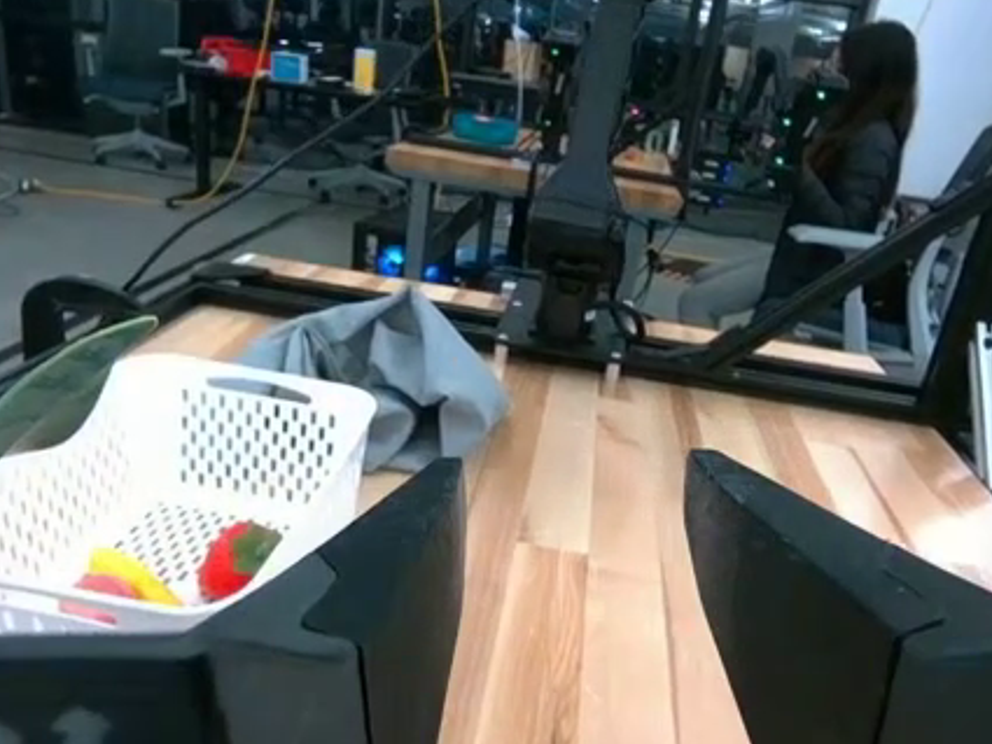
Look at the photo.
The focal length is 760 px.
Going 20 inches along the direction the fingers point: short of the red toy strawberry still? no
In this picture, the red toy strawberry is left of the gripper or right? left
End effector frame, image vertical: up or down toward the red toy strawberry? down
